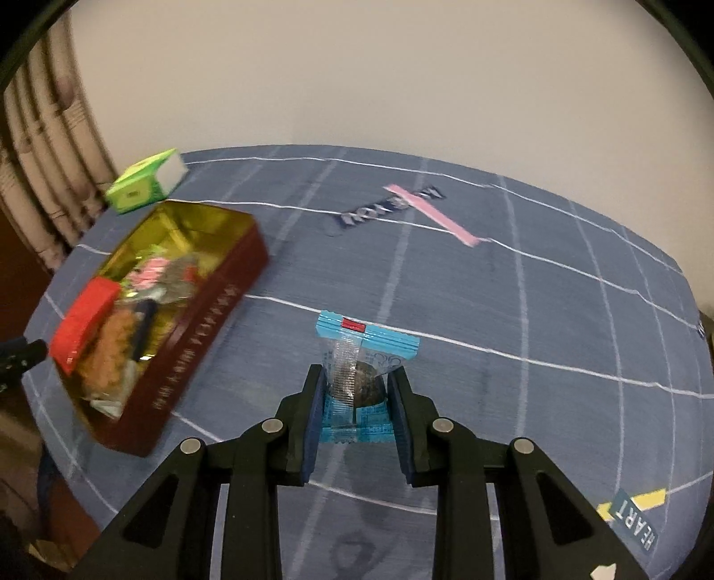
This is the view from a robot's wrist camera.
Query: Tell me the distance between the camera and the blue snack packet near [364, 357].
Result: 110 mm
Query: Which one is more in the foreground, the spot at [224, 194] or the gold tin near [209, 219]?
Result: the gold tin near [209, 219]
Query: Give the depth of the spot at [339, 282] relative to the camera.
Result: 240 mm
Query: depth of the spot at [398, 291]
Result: 232 mm
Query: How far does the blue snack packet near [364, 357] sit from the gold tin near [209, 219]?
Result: 248 mm
